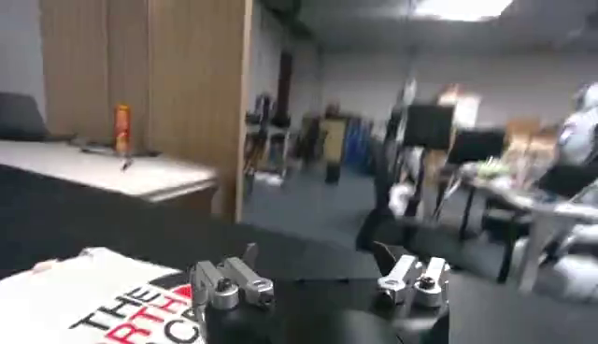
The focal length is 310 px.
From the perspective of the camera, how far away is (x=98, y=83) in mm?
1848

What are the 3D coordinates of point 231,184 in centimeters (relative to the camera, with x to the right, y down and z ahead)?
(-31.5, 3.7, 137.0)

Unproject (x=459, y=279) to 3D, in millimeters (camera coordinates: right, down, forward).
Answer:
(200, 131, 382)

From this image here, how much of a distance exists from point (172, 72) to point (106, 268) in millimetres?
1376

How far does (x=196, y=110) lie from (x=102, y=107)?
2.607ft

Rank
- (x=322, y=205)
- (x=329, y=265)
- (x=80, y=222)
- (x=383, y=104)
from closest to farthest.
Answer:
(x=329, y=265), (x=80, y=222), (x=322, y=205), (x=383, y=104)

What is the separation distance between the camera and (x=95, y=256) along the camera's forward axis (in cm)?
39.2

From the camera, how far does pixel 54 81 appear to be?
6.269ft

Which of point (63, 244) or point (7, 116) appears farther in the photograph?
point (7, 116)

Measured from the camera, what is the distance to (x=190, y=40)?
4.801ft

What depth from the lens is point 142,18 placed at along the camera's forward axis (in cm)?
148.1

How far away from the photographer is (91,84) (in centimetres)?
185.8

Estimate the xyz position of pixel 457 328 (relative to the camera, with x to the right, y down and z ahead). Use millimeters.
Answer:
(156, 152, 302)

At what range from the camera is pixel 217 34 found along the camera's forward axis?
1.441 metres

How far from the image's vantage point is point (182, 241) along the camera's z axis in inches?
17.87

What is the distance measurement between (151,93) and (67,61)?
768 millimetres

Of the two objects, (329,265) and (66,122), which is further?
(66,122)

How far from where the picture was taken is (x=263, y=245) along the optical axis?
17.81 inches

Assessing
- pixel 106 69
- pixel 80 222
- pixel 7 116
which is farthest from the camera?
pixel 106 69

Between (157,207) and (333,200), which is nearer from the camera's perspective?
(157,207)

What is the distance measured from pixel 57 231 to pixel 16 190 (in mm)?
278

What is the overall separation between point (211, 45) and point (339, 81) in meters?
5.142

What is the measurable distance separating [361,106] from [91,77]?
5.136 m
